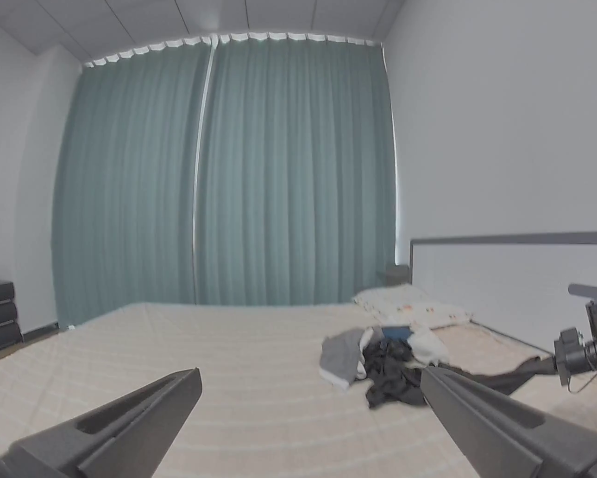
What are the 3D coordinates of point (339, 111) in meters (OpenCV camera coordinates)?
(0.357, -1.144, 2.014)

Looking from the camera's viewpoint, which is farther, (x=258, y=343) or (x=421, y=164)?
(x=421, y=164)

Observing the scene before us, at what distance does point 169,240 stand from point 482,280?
7.166 feet

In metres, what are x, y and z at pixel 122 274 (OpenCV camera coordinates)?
(-1.582, 0.297, 1.865)

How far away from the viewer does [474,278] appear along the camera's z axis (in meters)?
1.004

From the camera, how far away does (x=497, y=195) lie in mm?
881

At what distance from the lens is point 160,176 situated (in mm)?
1905

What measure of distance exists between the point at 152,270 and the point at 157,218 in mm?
449

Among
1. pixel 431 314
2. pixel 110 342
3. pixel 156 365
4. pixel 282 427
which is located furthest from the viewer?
pixel 431 314

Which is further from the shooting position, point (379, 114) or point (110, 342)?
point (379, 114)

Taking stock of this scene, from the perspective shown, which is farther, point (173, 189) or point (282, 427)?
point (173, 189)

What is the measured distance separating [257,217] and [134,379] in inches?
59.13

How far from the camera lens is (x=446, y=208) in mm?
1280

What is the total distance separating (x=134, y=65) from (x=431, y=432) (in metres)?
3.391

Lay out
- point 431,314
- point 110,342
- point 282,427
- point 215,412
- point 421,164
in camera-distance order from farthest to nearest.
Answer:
point 421,164
point 431,314
point 110,342
point 215,412
point 282,427

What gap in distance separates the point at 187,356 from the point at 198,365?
81mm

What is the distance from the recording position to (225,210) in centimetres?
193.5

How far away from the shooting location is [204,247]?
1916 mm

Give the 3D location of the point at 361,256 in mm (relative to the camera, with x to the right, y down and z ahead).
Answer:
(533, 144, 2008)

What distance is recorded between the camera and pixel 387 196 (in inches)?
79.56

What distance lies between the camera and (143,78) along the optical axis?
192.0 cm

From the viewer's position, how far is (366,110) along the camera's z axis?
202.7 centimetres

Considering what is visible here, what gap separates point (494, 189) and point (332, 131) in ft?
4.714
